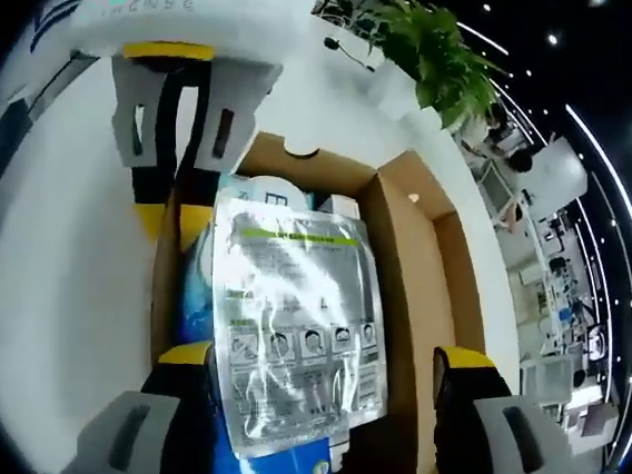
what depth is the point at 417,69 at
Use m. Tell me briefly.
Relative to the camera, the point at 417,69 sits at a depth of 0.376 meters.

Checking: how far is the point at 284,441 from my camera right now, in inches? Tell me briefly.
Looking through the camera, the point at 284,441 is about 3.9 inches away.

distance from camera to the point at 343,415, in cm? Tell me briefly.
The camera sees the point at 343,415 at a depth of 12.2 centimeters.

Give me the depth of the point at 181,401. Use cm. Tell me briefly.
The distance between the lens and the point at 181,401 is 5.6 centimeters.

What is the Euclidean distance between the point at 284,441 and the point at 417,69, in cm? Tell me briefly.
The distance of the point at 284,441 from the point at 417,69 is about 60.7 centimeters.

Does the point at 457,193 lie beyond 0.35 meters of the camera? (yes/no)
Yes

